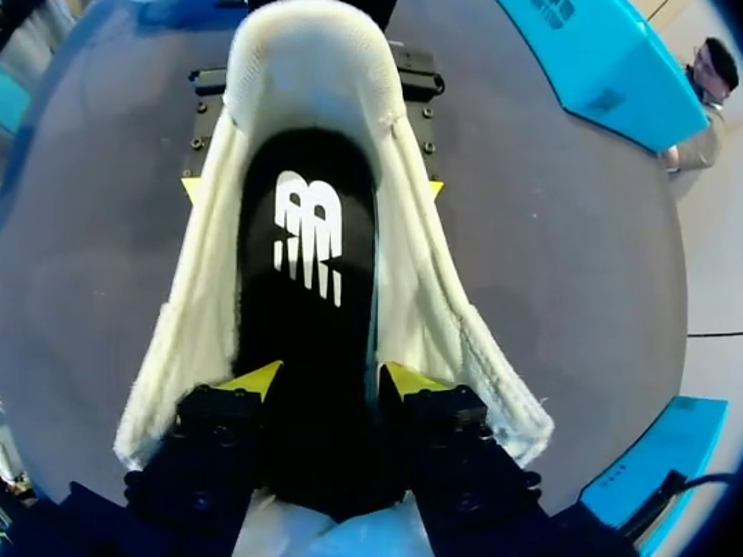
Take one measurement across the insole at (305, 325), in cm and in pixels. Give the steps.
Actual size ~ 5.2 cm
Endpoints: (240, 331), (369, 321)
Size in pixels = sqrt((369 - 240)**2 + (331 - 321)**2) = 129 px
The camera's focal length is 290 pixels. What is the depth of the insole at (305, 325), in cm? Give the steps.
Depth = focal length * actual size / size in pixels = 290 * 5.2 / 129 = 11.7 cm
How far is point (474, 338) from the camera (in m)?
0.079
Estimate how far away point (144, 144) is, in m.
0.169
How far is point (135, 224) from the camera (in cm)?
16.1
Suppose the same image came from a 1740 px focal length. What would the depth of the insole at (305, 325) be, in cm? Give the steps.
Depth = focal length * actual size / size in pixels = 1740 * 5.2 / 129 = 70.1 cm
